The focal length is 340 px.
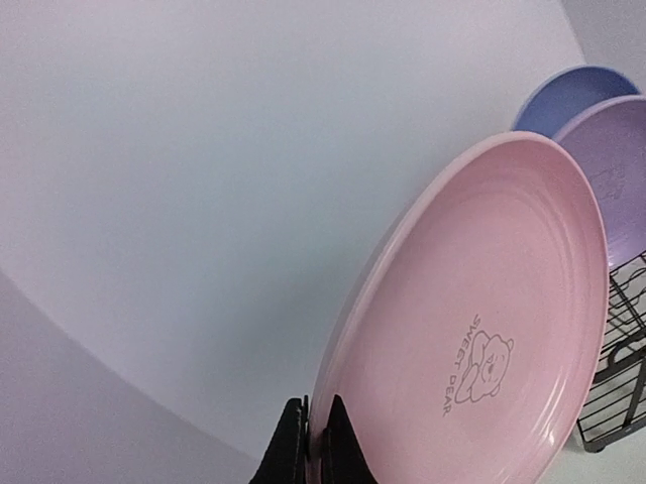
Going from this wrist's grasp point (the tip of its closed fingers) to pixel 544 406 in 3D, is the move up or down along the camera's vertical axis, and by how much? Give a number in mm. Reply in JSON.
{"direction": "down", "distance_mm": 46}

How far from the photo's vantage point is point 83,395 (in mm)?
304

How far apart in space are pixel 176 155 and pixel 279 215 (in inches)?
5.79

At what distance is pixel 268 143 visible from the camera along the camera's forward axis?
40.7cm

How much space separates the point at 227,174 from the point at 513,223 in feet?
1.094

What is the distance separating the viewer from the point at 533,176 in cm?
12.4

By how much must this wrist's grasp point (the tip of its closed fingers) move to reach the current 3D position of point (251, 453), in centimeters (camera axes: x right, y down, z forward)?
(-10.5, 31.8, 40.6)

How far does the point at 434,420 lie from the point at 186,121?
37.9 cm

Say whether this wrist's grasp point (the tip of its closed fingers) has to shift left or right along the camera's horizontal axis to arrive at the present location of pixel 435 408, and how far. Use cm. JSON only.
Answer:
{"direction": "right", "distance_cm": 5.1}

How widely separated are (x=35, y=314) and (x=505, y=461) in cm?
49.3

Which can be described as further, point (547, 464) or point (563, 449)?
point (563, 449)

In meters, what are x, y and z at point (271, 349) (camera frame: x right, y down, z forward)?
(-0.060, 0.161, 0.466)

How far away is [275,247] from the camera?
1.435ft

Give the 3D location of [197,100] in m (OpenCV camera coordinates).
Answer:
(-0.136, -0.159, 0.366)

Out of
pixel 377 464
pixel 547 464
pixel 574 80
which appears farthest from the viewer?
pixel 574 80

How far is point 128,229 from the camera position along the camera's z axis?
369 mm

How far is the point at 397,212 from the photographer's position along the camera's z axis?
48.8 cm

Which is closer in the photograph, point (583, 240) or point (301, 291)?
point (583, 240)

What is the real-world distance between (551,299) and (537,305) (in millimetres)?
14

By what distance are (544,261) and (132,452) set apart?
0.431 m

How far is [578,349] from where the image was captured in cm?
15.6

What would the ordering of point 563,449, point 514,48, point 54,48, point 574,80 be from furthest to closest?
point 514,48 > point 563,449 > point 54,48 > point 574,80

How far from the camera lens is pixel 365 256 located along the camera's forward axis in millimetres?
485

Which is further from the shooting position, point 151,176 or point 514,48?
point 514,48

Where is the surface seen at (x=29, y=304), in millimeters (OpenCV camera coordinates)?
(-361, 87, 327)

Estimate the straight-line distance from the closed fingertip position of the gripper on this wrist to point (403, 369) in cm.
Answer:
4.0

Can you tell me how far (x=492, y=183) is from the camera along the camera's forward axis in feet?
0.386
